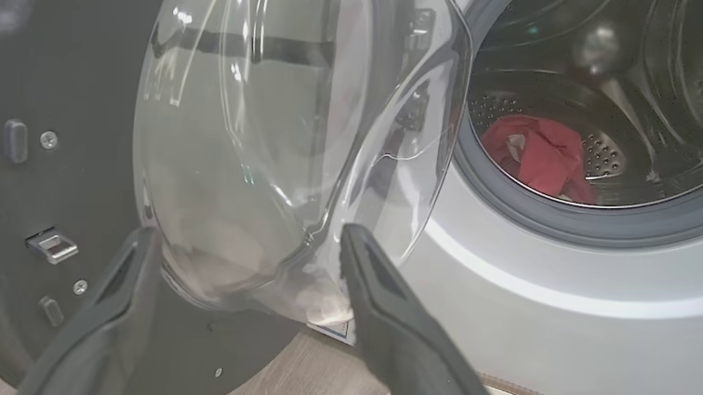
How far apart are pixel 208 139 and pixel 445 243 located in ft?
1.479

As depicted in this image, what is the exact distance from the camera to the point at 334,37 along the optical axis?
228 mm

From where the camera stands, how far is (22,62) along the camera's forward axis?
14.2 cm

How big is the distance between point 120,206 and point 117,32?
3.14 inches

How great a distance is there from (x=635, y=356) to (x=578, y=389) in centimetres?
8.7

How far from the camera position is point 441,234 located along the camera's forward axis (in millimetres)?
613

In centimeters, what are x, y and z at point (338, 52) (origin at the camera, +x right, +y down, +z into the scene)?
(-0.7, -7.3, 23.0)

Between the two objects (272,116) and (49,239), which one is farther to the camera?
(272,116)

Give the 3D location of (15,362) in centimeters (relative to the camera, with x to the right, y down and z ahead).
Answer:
(-14.7, 7.4, 18.0)

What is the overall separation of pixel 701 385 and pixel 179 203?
2.000 ft

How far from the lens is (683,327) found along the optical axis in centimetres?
53.9

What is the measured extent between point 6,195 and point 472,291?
1.841 feet

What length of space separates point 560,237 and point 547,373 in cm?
19.1

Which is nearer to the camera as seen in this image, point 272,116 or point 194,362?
point 272,116

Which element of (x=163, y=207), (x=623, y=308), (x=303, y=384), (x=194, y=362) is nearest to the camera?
(x=163, y=207)

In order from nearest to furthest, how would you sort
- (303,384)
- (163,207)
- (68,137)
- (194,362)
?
1. (68,137)
2. (163,207)
3. (194,362)
4. (303,384)

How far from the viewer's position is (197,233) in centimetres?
22.8

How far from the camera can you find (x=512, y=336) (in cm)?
63.1

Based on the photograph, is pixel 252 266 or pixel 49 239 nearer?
pixel 49 239

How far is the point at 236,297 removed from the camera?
0.878 feet

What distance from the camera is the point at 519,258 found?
0.597 metres

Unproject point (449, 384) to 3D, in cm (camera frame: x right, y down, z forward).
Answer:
(1.4, 2.6, 6.9)

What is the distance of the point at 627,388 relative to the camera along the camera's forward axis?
601 mm
